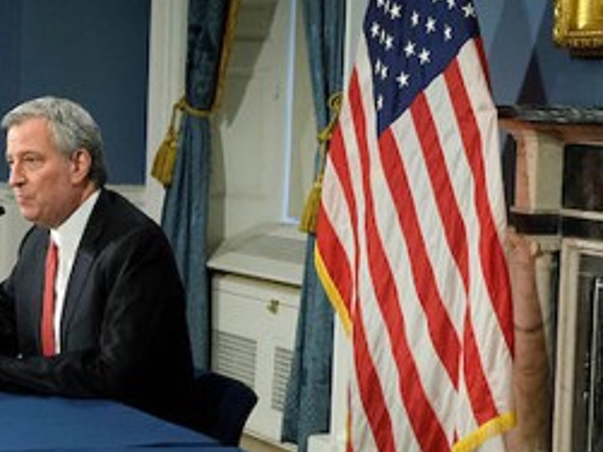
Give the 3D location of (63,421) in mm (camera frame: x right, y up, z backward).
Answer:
(-413, -340, -3204)

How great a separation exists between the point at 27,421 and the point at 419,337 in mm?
2008

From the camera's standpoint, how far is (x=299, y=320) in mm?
6519

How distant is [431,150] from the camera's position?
16.4ft

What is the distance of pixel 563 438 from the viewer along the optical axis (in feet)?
16.6

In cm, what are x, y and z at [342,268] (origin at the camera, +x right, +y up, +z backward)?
(11, -12, -528)

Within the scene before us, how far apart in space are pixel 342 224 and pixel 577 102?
2.40 feet

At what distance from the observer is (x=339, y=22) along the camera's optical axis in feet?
21.3

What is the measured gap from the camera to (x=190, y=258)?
7.39 meters

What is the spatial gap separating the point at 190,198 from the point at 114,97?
618mm

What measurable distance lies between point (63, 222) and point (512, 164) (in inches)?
68.6

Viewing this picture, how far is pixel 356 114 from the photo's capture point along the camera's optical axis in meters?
5.24

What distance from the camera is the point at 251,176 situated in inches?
302

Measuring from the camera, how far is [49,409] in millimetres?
3339

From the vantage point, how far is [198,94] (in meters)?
7.51

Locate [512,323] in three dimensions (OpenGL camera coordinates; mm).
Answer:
(546, -253, -4891)

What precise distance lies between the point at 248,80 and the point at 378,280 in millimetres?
2687

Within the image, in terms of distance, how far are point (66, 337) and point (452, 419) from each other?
1376 millimetres
